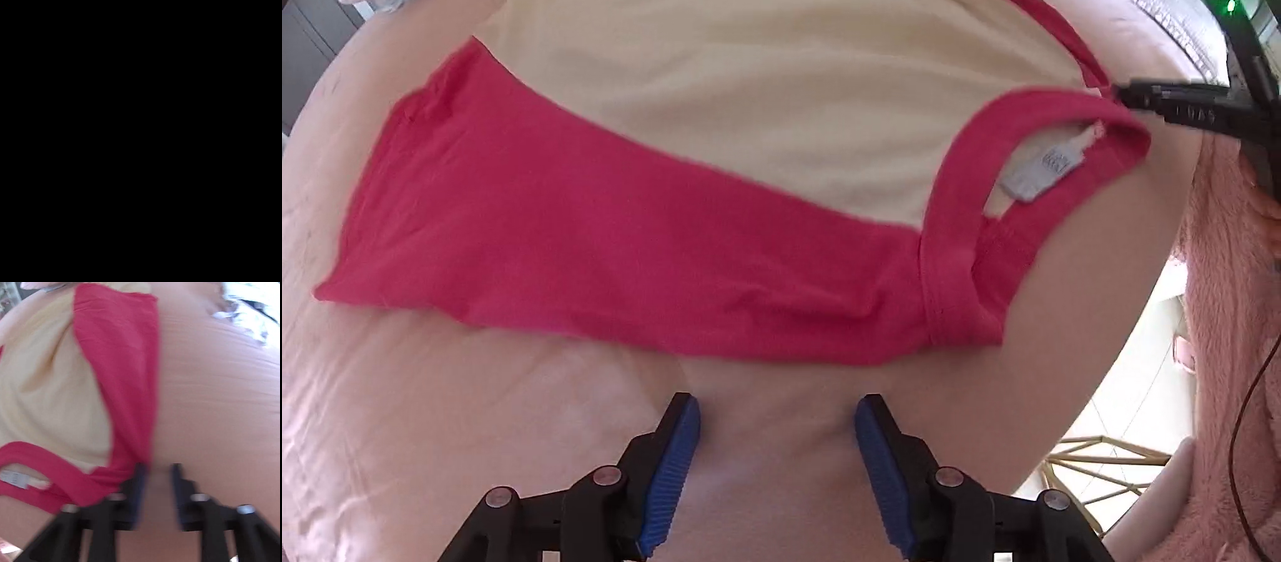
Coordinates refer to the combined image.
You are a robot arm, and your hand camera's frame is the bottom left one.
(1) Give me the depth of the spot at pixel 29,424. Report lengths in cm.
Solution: 15.2
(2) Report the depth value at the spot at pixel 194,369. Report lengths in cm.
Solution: 18.6
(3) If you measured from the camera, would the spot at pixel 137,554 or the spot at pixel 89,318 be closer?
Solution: spot at pixel 137,554
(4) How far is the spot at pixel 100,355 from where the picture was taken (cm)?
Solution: 14.6
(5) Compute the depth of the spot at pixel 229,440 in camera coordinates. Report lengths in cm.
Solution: 15.0
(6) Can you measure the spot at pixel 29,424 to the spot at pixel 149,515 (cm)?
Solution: 16.7
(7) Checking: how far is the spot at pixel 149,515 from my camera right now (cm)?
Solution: 12.5
